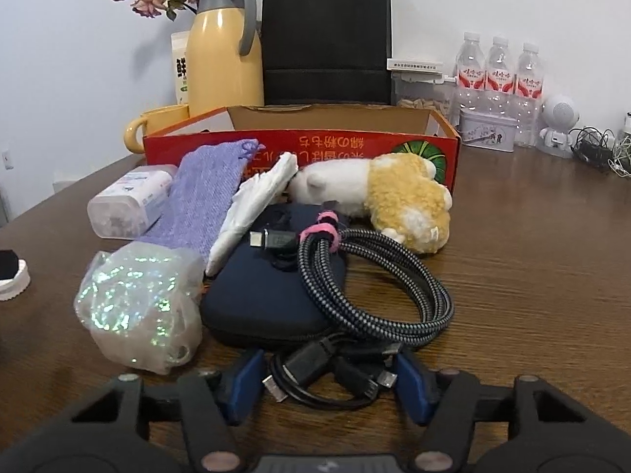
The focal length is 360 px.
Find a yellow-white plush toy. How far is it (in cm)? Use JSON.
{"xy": [410, 206], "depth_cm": 23.6}
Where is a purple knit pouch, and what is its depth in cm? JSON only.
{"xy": [207, 178], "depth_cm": 29.2}
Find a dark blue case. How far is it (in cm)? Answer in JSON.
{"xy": [256, 304], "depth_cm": 17.5}
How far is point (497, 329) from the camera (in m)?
0.194
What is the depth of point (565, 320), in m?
0.197
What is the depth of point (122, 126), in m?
0.906
